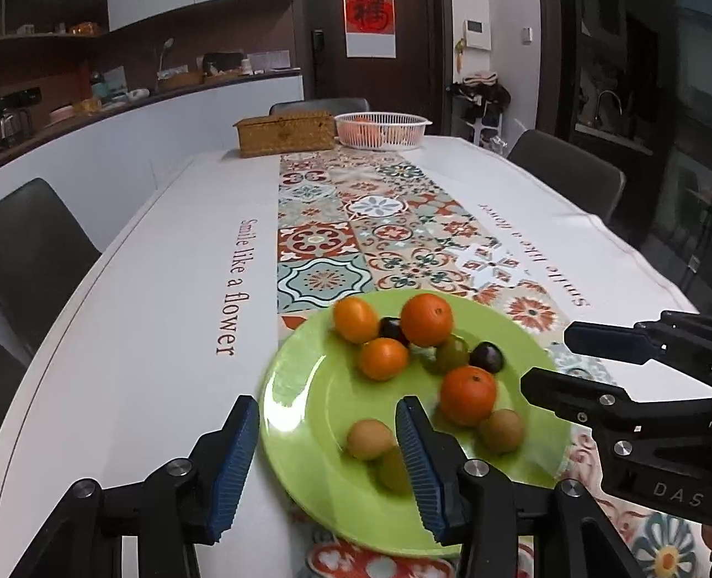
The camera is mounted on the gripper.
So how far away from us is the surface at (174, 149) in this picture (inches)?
61.1in
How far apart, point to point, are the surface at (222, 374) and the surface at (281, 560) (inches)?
6.1in
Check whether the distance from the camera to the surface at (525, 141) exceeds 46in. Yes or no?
No
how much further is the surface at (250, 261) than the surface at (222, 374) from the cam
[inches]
5.4in
